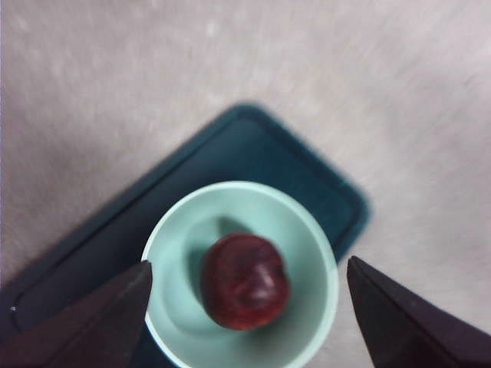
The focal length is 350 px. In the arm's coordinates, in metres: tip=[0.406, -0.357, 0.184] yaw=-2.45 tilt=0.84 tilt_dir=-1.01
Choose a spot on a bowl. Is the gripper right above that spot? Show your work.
Bowl: at (172, 231)
Where the gripper would land: (230, 308)
Offset right in the image ≈ -0.041 m
Offset up in the image ≈ 0.049 m
Image right, in the arm's axes = (cos(yaw), sin(yaw)) = (cos(-2.45), sin(-2.45)) = (-0.770, -0.638)
Image up, in the arm's axes = (-sin(yaw), cos(yaw)) = (0.638, -0.770)
Move = offset right × image right + offset up × image up = -0.041 × (-0.770, -0.638) + 0.049 × (0.638, -0.770) = (0.063, -0.012) m
New position = tip + move = (0.406, -0.357) + (0.063, -0.012) = (0.469, -0.369) m
Distance to move = √(0.063² + (-0.012)²) = 0.064 m
Lined up (within 0.02 m)? 0.064 ≥ 0.02, so no
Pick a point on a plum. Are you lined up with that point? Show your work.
Plum: at (243, 280)
Where the gripper would land: (230, 308)
Offset right in the image ≈ 0.006 m
Offset up in the image ≈ 0.014 m
Image right, in the arm's axes = (cos(yaw), sin(yaw)) = (cos(-2.45), sin(-2.45)) = (-0.770, -0.638)
Image up, in the arm's axes = (-sin(yaw), cos(yaw)) = (0.638, -0.770)
Move = offset right × image right + offset up × image up = 0.006 × (-0.770, -0.638) + 0.014 × (0.638, -0.770) = (0.004, -0.015) m
New position = tip + move = (0.406, -0.357) + (0.004, -0.015) = (0.410, -0.372) m
Distance to move = √(0.004² + (-0.015)²) = 0.016 m
Lined up (within 0.02 m)? 0.016 < 0.02, so yes
